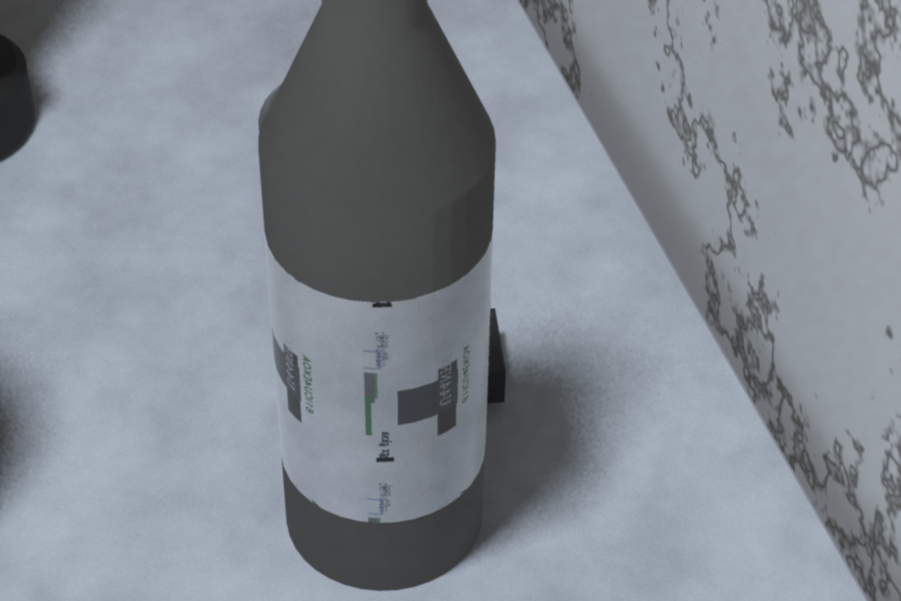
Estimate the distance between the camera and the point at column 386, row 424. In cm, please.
about 65.3 cm
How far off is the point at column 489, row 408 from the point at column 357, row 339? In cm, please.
about 16.9 cm
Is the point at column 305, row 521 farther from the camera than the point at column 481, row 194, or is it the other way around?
the point at column 305, row 521
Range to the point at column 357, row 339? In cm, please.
about 62.5 cm
